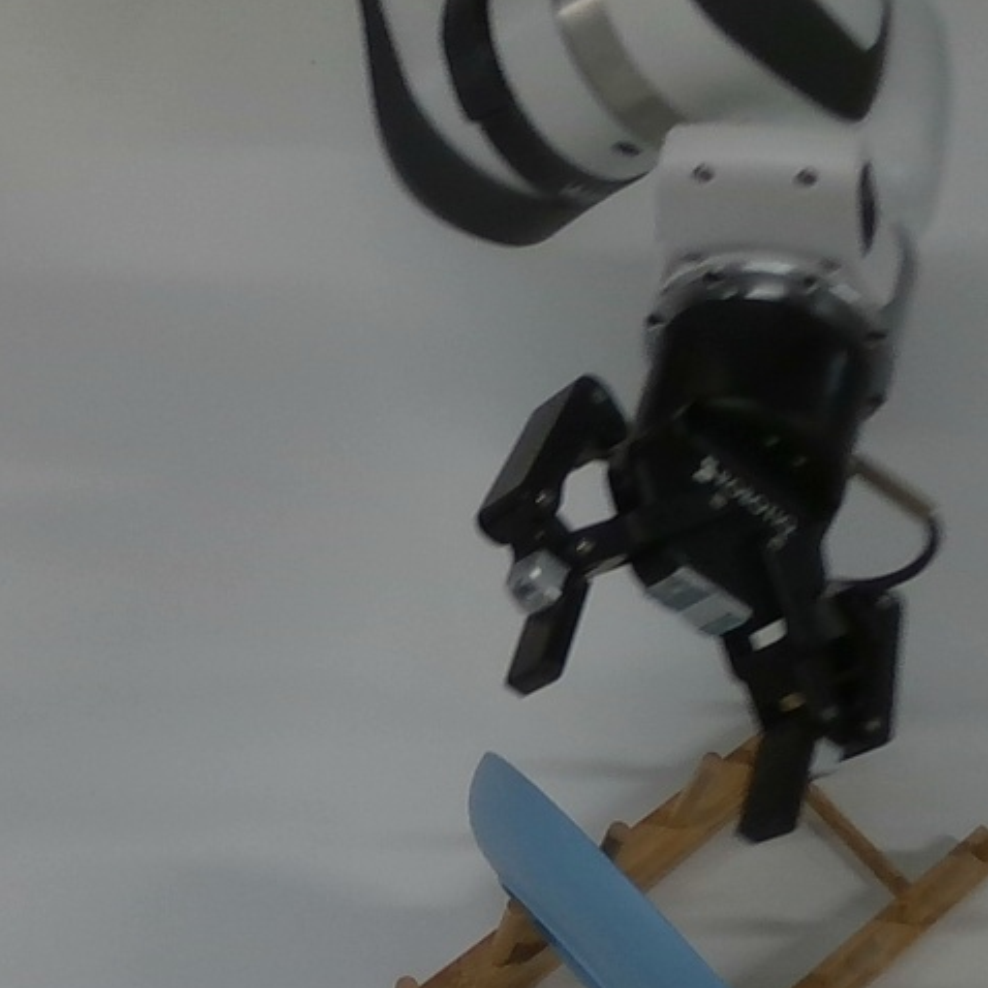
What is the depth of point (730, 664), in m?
0.607
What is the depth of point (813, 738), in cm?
57.7
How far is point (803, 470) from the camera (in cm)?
59.9
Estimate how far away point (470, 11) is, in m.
0.668
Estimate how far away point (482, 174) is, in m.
0.685
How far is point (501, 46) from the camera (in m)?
0.654
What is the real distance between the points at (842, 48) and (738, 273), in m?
0.086
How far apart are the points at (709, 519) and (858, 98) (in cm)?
17.1
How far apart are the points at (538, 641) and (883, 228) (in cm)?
20.3
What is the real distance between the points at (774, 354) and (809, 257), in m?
0.039
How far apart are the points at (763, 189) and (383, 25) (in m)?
0.190
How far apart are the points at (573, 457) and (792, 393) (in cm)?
8.1
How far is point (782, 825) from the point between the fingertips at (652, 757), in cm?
4.6
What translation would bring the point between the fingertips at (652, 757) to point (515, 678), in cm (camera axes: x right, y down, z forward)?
-4.2, -2.4, -0.7
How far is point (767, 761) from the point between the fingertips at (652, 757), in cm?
4.9
